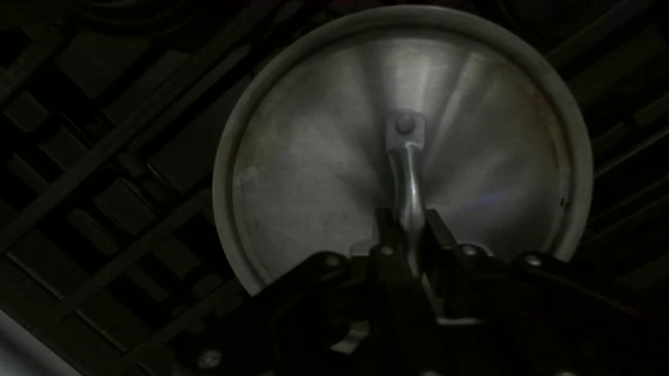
| camera range to pixel (531, 21) | 18 centimeters. |
| camera range to pixel (478, 109) | 18 centimeters. |
| camera range to pixel (638, 147) | 20 centimeters. |
| camera range to pixel (68, 187) | 20 centimeters. |
| camera range to pixel (400, 69) | 17 centimeters. |
| camera range to pixel (480, 280) | 10 centimeters. |
